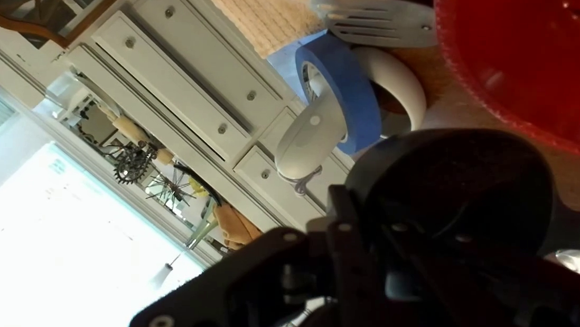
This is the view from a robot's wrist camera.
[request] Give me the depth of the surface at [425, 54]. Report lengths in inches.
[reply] Somewhere near 11.5 in.
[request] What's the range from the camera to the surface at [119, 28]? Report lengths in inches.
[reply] I'd say 52.4 in.
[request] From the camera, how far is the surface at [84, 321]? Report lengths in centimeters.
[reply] It's 171.8 cm away.
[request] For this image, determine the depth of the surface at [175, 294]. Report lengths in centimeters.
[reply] The surface at [175, 294] sits about 9.3 cm away.
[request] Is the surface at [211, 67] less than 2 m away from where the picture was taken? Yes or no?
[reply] Yes.
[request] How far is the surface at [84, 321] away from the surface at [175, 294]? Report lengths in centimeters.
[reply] Close to 198.2 cm.
